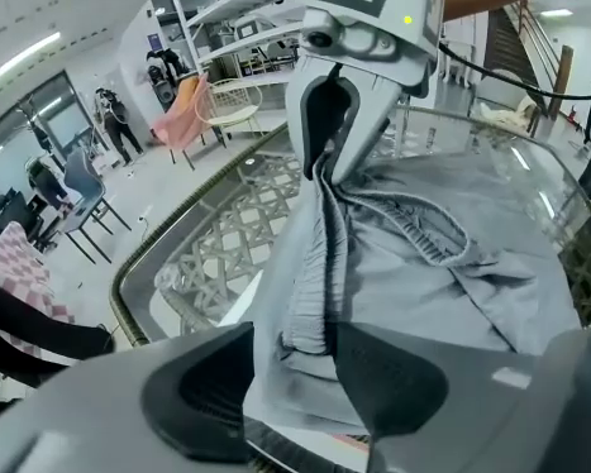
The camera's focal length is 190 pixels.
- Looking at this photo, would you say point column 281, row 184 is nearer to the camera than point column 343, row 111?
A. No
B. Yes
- A
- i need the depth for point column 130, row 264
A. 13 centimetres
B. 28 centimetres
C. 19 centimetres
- C
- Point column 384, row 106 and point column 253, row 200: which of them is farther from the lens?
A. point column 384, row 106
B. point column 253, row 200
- B
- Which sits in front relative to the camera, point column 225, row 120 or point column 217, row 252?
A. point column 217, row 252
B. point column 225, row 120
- A
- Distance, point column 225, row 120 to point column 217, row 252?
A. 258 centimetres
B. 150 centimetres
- B
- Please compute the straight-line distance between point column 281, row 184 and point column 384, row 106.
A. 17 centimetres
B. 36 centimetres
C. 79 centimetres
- A
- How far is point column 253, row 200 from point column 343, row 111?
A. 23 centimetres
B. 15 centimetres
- B
